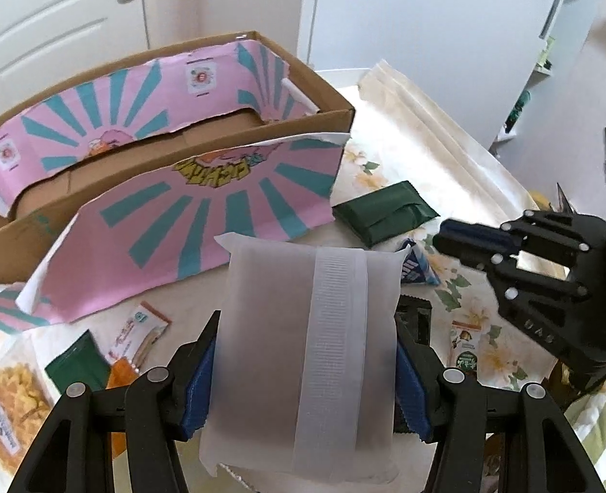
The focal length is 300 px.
1. From this vantage point, how far off is point (331, 77)?
(A) 0.34 m (B) 0.16 m (C) 0.04 m (D) 0.08 m
(A)
2. Is it the case that the bench at (404, 159) is closer to the camera than the frosted white snack pouch at (307, 357)?
(A) No (B) Yes
(A)
3. Say the depth of the cardboard box at (154, 144).
(A) 0.26 m (B) 0.10 m (C) 0.19 m (D) 0.13 m
(A)
